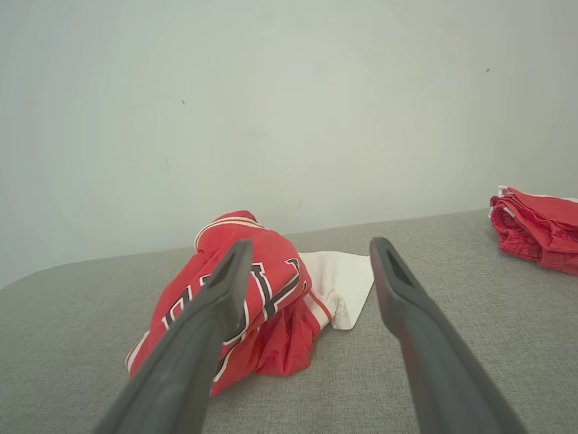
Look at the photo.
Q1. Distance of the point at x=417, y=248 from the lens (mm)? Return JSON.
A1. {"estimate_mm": 361}

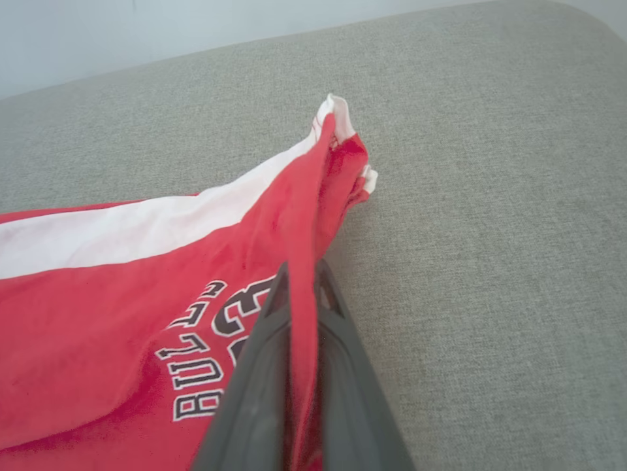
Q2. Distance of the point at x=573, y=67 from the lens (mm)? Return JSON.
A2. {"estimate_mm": 241}

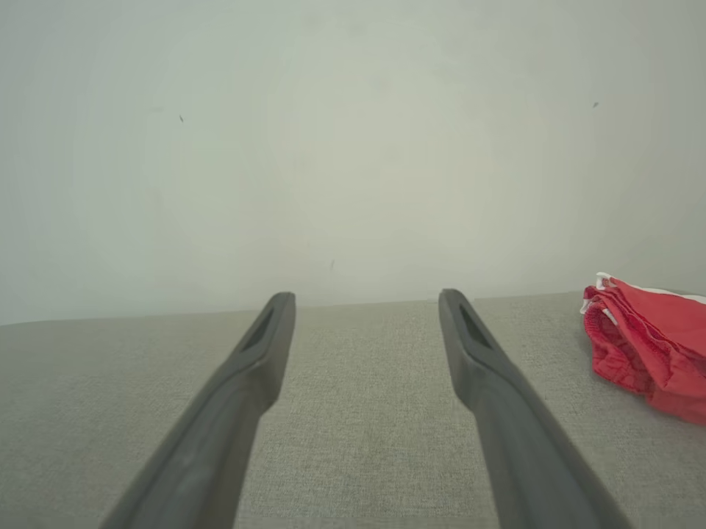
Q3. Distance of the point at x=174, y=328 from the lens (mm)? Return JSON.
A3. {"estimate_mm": 456}

